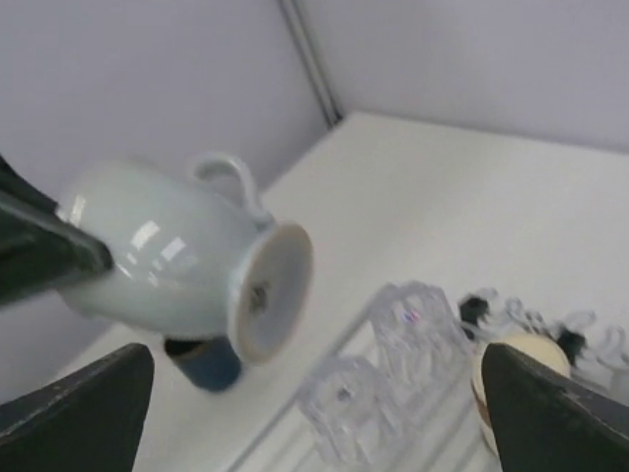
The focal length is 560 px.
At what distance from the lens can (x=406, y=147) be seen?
864 millimetres

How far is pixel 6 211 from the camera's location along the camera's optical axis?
0.243 m

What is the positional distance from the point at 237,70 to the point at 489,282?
533 millimetres

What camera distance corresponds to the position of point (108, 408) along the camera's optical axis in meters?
0.119

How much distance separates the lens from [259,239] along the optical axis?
231mm

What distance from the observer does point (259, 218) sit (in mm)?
267

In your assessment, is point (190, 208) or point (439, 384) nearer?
point (190, 208)

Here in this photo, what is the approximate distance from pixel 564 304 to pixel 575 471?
19.72 inches

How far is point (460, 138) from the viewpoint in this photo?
0.828 m

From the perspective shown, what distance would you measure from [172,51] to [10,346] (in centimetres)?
47.4

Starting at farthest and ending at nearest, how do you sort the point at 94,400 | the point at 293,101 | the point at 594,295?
the point at 293,101, the point at 594,295, the point at 94,400

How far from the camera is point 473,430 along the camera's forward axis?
47.9cm

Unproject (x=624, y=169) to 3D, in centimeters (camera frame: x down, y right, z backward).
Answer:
(-7.8, 36.8, -65.5)

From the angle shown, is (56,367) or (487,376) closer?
(487,376)

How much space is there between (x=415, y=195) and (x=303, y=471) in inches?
15.92

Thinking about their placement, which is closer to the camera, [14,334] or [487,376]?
[487,376]

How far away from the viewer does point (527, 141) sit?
763 mm

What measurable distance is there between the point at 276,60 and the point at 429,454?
691 mm

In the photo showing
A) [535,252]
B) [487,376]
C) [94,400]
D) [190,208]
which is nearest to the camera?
[94,400]

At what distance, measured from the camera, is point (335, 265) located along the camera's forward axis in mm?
717

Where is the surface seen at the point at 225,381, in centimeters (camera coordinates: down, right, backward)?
(16.3, -10.0, -61.3)

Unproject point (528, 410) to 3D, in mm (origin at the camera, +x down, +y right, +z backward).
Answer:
(36, 45, -113)

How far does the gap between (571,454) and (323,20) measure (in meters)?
0.909
